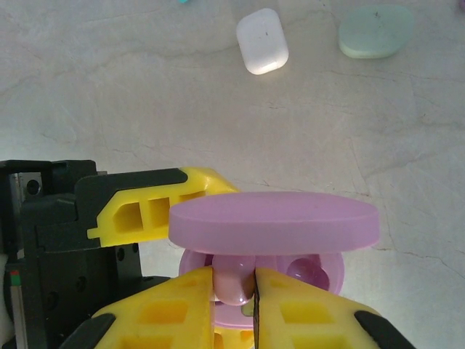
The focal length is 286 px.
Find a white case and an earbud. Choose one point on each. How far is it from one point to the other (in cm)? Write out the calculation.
White case: pixel (261, 40), depth ≈ 27.5 cm
Earbud: pixel (234, 283), depth ≈ 8.4 cm
Offset in the image plane ≈ 16.5 cm
Depth offset = 27.5 − 8.4 = 19.1 cm
Total distance = √(offset in the image plane² + depth offset²) = √(16.5² + 19.1²) = 25.2 cm
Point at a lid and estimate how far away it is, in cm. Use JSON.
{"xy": [273, 221], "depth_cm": 6.5}
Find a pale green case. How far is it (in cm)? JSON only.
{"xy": [371, 31], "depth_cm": 24.5}
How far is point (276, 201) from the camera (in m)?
0.080
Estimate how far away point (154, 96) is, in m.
0.330
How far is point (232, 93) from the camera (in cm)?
30.6
